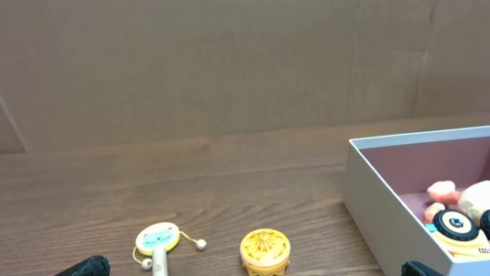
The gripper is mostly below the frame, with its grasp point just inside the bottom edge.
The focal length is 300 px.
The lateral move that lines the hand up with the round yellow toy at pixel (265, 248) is 0.4in right.
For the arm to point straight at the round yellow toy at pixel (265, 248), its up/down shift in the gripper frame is 5.4in down.
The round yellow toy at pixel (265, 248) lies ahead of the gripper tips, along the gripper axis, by 6.5in.
